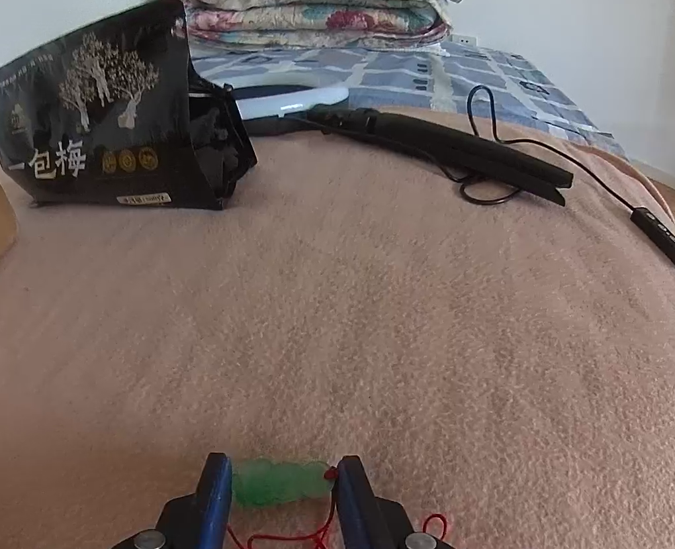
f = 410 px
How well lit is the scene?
The scene is evenly lit and bright enough to see the objects clearly.
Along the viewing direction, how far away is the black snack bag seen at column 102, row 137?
about 24.4 cm
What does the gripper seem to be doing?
Gripping a green pendant-like object
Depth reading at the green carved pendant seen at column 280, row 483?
about 11.7 cm
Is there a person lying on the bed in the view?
No, nobody is visible
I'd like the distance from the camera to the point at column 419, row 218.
about 24.8 cm
